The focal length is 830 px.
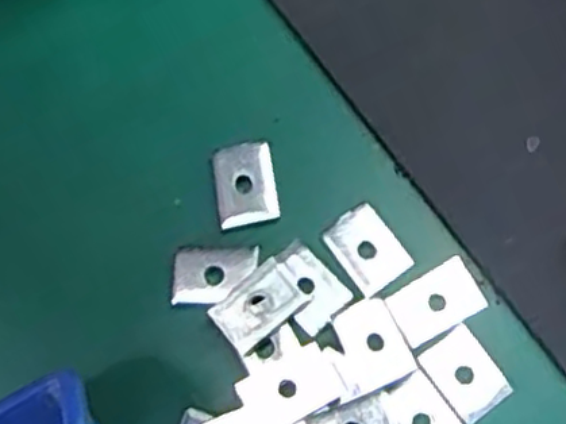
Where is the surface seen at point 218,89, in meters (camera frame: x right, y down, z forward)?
(-0.022, -0.044, 0.303)

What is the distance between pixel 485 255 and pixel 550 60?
2.90 inches

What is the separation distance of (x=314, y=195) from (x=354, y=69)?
0.153ft

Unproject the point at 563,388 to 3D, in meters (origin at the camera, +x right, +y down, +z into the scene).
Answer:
(0.091, 0.058, 0.259)

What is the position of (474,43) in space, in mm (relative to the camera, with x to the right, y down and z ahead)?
(68, -60, 286)

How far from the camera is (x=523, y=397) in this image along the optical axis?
0.261m

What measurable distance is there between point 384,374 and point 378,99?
0.094 meters

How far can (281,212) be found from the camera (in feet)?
0.940

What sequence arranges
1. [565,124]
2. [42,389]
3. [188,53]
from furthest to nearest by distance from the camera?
[188,53]
[565,124]
[42,389]

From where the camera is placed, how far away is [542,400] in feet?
0.851

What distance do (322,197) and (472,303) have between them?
0.063m

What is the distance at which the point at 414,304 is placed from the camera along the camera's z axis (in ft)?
0.885

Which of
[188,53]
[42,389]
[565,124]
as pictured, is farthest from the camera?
[188,53]

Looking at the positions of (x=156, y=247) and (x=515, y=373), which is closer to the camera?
(x=515, y=373)

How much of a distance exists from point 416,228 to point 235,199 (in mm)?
63

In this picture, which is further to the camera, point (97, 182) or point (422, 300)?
point (97, 182)

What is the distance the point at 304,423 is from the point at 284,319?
0.112 feet

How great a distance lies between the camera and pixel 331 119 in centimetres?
29.4

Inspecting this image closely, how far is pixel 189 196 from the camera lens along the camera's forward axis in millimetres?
295

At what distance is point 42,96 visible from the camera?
1.062ft

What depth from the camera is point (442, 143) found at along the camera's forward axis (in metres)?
0.280

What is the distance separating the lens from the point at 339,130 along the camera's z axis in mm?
292

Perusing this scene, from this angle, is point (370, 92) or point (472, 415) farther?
point (370, 92)
